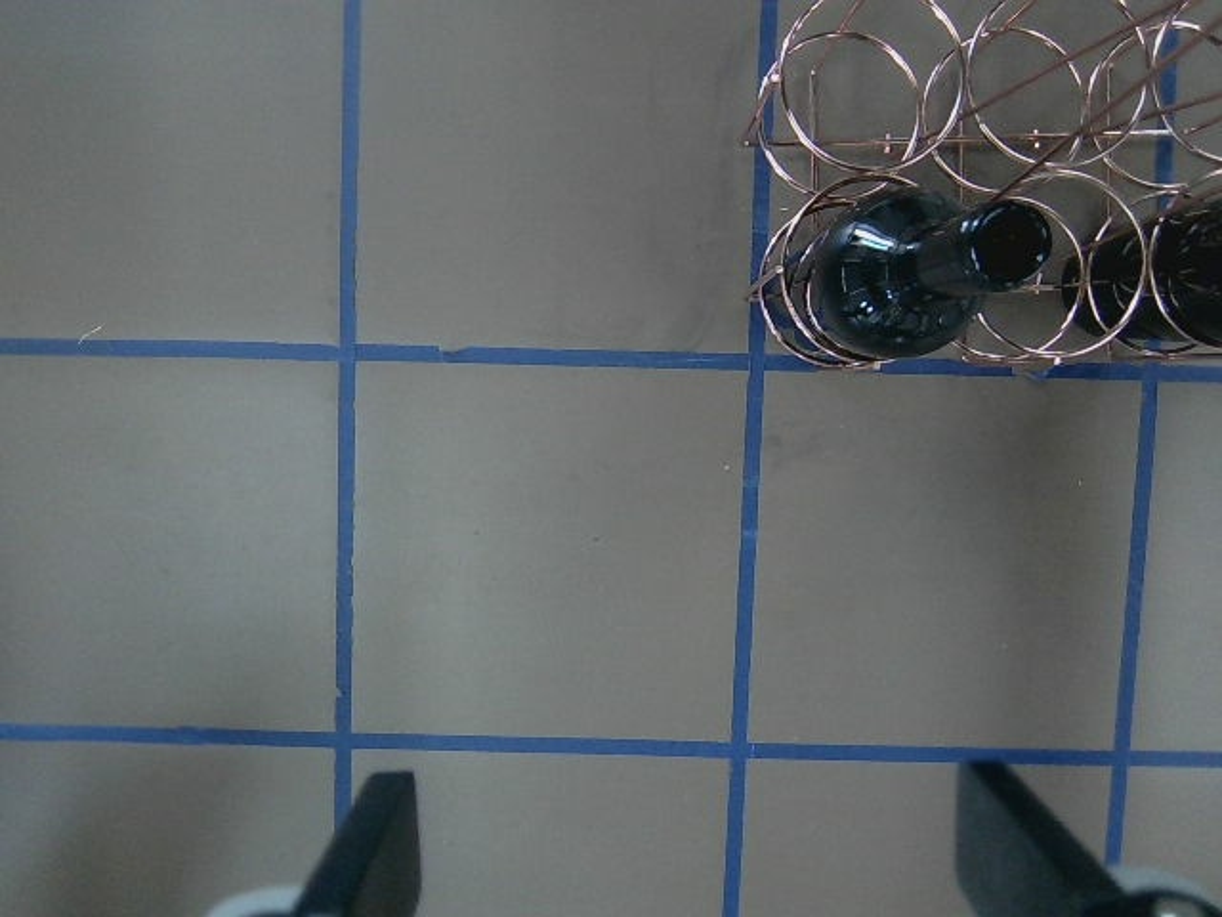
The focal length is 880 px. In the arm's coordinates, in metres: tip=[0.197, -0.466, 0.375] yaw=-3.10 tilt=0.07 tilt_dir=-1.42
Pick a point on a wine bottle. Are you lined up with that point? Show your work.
Wine bottle: pixel (902, 272)
Going straight down, the gripper lands at: (642, 539)
Offset right in the image ≈ 0.098 m
Offset up in the image ≈ 0.125 m
Image right, in the arm's axes = (cos(yaw), sin(yaw)) = (cos(-3.10), sin(-3.10)) = (-0.999, -0.042)
Image up, in the arm's axes = (-sin(yaw), cos(yaw)) = (0.042, -0.999)
Move = offset right * image right + offset up * image up = 0.098 * (-0.999, -0.042) + 0.125 * (0.042, -0.999) = (-0.093, -0.129) m
New position = tip + move = (0.197, -0.466) + (-0.093, -0.129) = (0.104, -0.595) m
Length of the move = sqrt((-0.093)^2 + (-0.129)^2) = 0.159 m
Lined up (within 0.02 m)? 0.159 >= 0.02, so no
